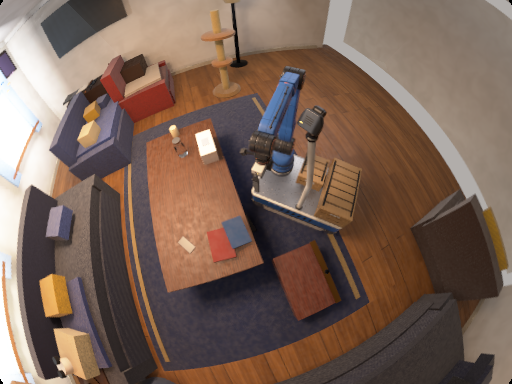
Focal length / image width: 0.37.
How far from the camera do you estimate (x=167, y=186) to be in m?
1.478

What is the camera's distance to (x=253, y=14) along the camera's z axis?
246.2cm

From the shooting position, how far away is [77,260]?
111.0 cm

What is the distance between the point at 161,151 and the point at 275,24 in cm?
340.2

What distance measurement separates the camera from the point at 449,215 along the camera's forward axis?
104.6 cm

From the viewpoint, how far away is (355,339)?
1.227 meters

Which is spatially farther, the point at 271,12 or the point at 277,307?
the point at 271,12

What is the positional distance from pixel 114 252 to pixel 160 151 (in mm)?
1116

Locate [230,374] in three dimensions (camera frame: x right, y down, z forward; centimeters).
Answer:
(-22.8, 162.9, 114.2)

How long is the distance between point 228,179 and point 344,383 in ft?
6.082

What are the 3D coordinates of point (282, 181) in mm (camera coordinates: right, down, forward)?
(229, -91, 1636)

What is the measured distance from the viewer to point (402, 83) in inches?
113.70

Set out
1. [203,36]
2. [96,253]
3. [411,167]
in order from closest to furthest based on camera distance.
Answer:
[96,253]
[203,36]
[411,167]

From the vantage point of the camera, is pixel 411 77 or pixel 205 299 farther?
pixel 411 77

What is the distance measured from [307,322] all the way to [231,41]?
14.505 ft

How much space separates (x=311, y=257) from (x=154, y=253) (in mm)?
1469

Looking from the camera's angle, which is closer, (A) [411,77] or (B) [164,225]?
(B) [164,225]

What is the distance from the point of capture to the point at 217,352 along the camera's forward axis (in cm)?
124.4

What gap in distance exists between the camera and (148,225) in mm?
1771

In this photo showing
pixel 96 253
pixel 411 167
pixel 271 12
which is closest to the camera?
pixel 96 253

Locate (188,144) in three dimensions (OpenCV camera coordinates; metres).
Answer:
(-0.626, -0.440, 1.660)

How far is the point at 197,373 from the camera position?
1.132m

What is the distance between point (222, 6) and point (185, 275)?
3920 millimetres
